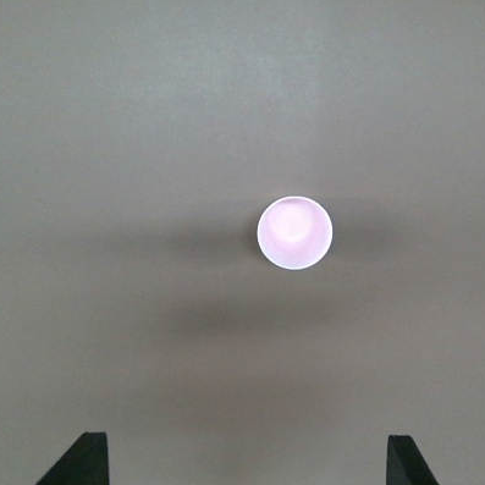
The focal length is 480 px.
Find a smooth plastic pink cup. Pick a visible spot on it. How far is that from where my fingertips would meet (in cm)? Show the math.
Where the fingertips would meet: at (250, 445), depth ≈ 16.4 cm
Smooth plastic pink cup: at (293, 227), depth ≈ 56.0 cm
Ahead = object depth − fingertip depth = 56.0 − 16.4 = 39.6 cm
Right of the fingertips ≈ 2.7 cm
Down from the fingertips ≈ -10.8 cm
Distance = √(ahead² + right² + down²) = √(39.6² + 2.7² + (-10.8)²) = 41.1 cm
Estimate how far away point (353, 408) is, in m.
0.636
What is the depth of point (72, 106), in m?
0.516
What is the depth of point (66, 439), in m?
0.621
